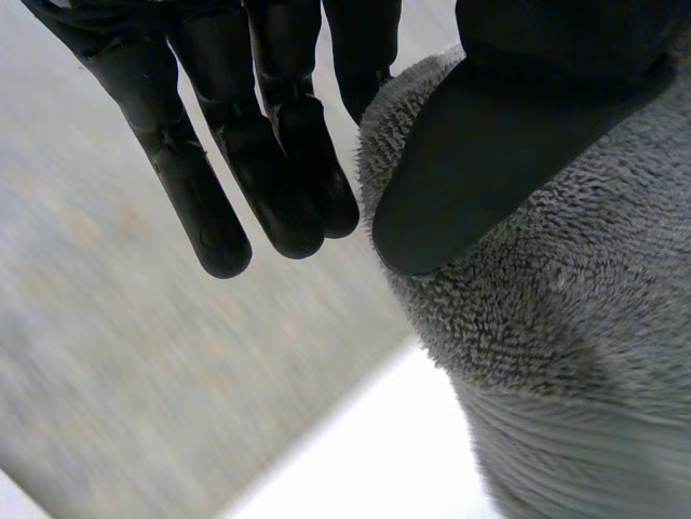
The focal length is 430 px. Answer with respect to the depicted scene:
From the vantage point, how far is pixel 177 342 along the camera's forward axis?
1.966ft

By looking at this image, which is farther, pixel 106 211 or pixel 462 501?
pixel 106 211

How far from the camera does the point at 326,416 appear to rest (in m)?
0.65

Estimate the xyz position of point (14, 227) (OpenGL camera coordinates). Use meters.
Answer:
(-0.437, 0.047, -0.552)

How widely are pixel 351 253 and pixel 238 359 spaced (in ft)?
0.76

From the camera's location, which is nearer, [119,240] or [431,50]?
[119,240]

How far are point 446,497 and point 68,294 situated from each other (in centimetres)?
52.9

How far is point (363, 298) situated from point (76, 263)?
16.04 inches

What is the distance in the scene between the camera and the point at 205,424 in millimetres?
607

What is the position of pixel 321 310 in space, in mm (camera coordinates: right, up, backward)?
(-39, -73, -648)

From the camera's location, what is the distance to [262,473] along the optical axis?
62.5 cm

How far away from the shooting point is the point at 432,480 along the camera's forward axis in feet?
1.28

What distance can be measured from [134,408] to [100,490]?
0.385ft

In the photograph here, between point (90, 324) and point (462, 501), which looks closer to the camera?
point (462, 501)

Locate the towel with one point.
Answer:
(561,325)

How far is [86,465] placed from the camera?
0.57 m

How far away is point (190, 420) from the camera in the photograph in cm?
60.2

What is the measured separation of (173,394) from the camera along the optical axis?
0.60 metres
